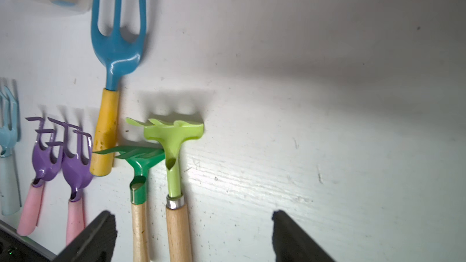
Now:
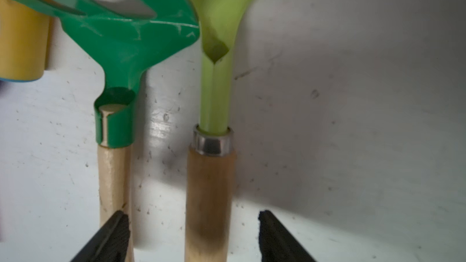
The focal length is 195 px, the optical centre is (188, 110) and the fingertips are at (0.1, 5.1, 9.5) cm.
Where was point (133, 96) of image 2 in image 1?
[145, 179]
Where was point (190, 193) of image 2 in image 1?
[168, 225]
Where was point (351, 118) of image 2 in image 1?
[233, 189]
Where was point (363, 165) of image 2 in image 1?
[246, 212]
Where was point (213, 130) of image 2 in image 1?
[174, 196]
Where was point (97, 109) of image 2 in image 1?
[130, 187]
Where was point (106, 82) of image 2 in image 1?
[135, 173]
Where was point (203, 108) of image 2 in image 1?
[169, 187]
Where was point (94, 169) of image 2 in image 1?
[130, 214]
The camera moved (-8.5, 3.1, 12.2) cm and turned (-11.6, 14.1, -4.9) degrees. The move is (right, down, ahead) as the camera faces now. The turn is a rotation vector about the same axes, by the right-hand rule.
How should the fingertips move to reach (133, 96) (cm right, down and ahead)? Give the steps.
Match in image 1: (145, 179)
Lens distortion: small
With the camera's turn undone = (145, 179) rotated by (11.6, -14.1, 4.9) degrees = (90, 135)
Disparity in x = 90 - 133 = -43 px
Pixels from centre = 90 - 188 = -98 px
Depth = (focal length · move right - pixels from centre · move ahead) / disparity = (195 · (-8.5) - (-98) · 12.2) / (-43) = (-1657.5 - (-1195.6)) / (-43) = -461.9 / (-43) = 10.7 cm
Right of the camera = (x - centre x) · depth / focal length = (133 - 188) · 10.7 / 195 = -3.0 cm
Down from the camera = (y - centre y) · depth / focal length = (96 - 110) · 10.7 / 195 = -0.8 cm
From the fingertips = (right, down, depth) - fingertips = (-3.0, -0.8, 10.7) - (0.1, 5.1, 9.5) = (-3.1, -5.9, 1.2) cm
If I closed now, would that point be between the fingertips? no
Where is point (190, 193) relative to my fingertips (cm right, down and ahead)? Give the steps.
Match in image 1: (168, 225)
Lens distortion: small
With the camera's turn undone = (168, 225) rotated by (11.6, -14.1, 4.9) degrees = (113, 178)
Disparity in x = 113 - 190 = -77 px
Pixels from centre = 113 - 188 = -75 px
Depth = (focal length · move right - pixels from centre · move ahead) / disparity = (195 · (-8.5) - (-75) · 12.2) / (-77) = (-1657.5 - (-915)) / (-77) = -742.5 / (-77) = 9.6 cm
Right of the camera ≈ 0.1 cm
Down from the camera ≈ 3.9 cm
From the fingertips = (right, down, depth) - fingertips = (0.1, 3.9, 9.6) - (0.1, 5.1, 9.5) = (0.0, -1.2, 0.1) cm
If I closed now, would that point be between the fingertips? maybe
